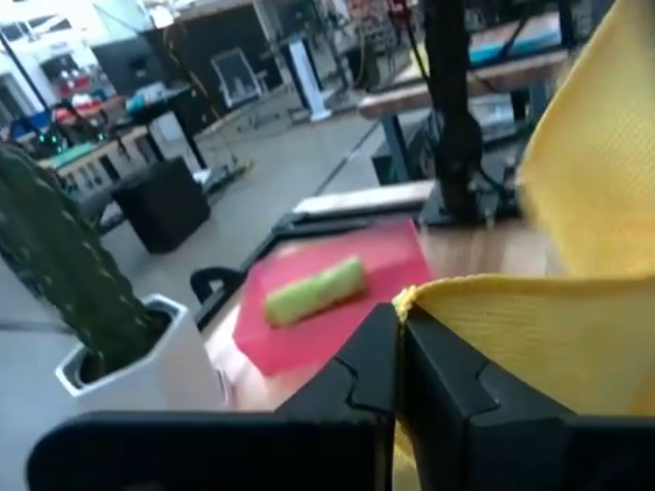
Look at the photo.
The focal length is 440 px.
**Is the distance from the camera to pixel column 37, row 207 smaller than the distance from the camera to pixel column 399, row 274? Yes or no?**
Yes.

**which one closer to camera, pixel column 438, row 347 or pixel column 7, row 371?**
Pixel column 438, row 347, by the look of it.

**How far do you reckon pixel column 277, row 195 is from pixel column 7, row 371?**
Around 195.6 centimeters, point to point.

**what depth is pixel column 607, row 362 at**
About 10.7 centimeters from the camera.

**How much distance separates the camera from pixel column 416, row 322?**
9.1 centimeters.

